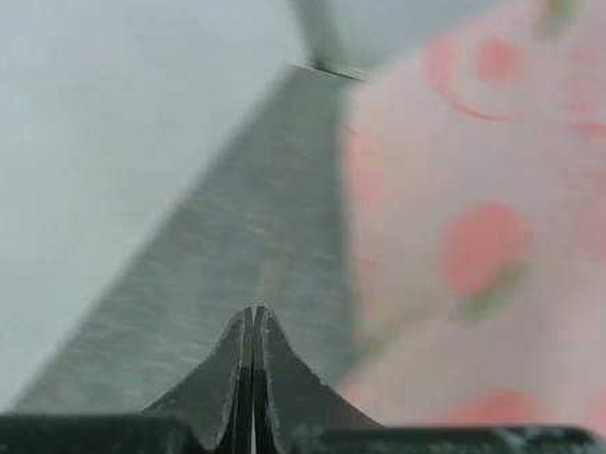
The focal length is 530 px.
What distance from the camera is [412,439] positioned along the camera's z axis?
3.2cm

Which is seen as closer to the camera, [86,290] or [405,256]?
[405,256]

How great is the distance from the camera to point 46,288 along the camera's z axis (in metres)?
0.494

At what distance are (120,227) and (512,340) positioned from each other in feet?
1.284

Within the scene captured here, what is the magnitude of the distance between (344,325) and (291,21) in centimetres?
38.1

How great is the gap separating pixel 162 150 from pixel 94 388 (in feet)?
0.810

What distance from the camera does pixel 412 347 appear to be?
1.168 ft

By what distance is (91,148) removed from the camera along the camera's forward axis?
482 mm

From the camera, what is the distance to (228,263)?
1.659 ft

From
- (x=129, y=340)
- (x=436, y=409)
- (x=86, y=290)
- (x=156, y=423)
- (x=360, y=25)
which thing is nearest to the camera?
(x=156, y=423)

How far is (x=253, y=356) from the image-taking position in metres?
0.106

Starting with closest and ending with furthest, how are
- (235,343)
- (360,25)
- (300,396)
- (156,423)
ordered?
(156,423), (300,396), (235,343), (360,25)

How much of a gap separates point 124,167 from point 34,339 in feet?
0.630

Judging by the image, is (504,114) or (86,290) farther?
(86,290)

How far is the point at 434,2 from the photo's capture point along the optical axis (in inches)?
20.36

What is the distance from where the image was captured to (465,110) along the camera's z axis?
0.346m

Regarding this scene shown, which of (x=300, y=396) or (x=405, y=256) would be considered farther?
(x=405, y=256)

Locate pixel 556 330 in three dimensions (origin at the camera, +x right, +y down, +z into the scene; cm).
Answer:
(14.0, 5.8, 30.4)

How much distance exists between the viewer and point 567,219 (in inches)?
12.23

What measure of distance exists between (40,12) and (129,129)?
0.133 metres

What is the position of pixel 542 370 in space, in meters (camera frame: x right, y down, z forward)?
(0.131, 0.079, 0.298)

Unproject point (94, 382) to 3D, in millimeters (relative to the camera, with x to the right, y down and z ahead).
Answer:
(-194, 145, 474)

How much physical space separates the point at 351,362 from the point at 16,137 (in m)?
0.327
